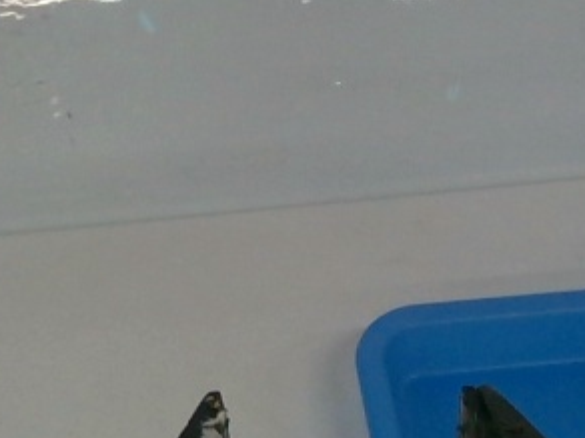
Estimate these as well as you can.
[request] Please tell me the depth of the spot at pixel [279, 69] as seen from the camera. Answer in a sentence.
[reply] The image puts the spot at pixel [279, 69] at a depth of 52.4 centimeters.
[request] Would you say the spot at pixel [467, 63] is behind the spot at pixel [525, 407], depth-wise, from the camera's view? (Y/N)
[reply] Y
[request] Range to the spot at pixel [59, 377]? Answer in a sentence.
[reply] Looking through the camera, the spot at pixel [59, 377] is about 44.0 centimeters away.
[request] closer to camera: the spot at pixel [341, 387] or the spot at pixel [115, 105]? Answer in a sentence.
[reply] Looking at the spot at pixel [341, 387] and the spot at pixel [115, 105], the camera sits closer to the spot at pixel [341, 387].
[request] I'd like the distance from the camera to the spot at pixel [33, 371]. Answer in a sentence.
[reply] Looking through the camera, the spot at pixel [33, 371] is about 44.4 centimeters away.
